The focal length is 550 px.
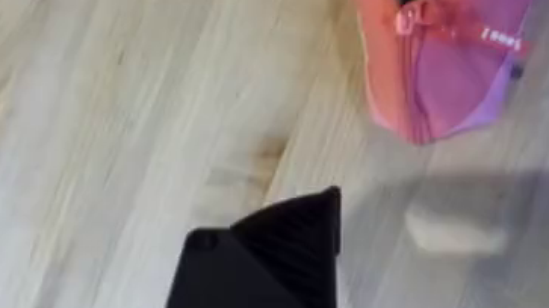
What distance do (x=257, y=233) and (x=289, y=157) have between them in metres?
0.202

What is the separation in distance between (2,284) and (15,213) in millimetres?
53

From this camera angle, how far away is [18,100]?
1.479 ft

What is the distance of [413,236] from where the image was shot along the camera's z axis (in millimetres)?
328

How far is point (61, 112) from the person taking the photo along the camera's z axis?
1.426 feet

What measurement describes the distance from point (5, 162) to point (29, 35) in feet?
0.327

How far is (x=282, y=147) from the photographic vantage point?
1.205 feet

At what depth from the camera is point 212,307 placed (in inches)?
5.28

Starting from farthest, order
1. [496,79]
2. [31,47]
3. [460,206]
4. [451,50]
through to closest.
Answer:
[31,47]
[460,206]
[496,79]
[451,50]

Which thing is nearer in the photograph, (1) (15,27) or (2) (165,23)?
(2) (165,23)

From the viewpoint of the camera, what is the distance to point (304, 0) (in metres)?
0.375

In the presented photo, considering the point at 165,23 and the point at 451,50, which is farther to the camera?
the point at 165,23

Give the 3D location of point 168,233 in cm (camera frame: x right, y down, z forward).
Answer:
(-7.2, 5.5, 38.9)

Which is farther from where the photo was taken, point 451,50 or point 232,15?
point 232,15

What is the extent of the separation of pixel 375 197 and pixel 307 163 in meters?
0.050

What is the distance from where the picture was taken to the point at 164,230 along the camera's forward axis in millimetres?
390

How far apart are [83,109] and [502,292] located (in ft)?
1.044

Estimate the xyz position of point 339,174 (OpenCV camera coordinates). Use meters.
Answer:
(0.042, 0.013, 0.351)

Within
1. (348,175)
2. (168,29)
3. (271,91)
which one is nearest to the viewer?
(348,175)

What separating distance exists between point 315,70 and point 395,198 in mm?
101

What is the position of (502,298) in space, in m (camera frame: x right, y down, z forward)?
(0.133, 0.084, 0.305)

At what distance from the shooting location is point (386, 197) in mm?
338

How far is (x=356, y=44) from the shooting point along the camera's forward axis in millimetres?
358
